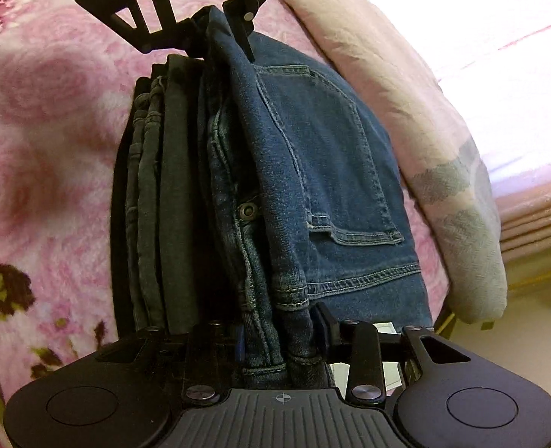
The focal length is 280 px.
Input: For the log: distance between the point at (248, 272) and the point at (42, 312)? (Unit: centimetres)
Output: 15.4
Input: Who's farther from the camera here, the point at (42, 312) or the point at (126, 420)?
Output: point at (42, 312)
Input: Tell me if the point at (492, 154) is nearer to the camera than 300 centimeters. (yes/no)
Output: yes
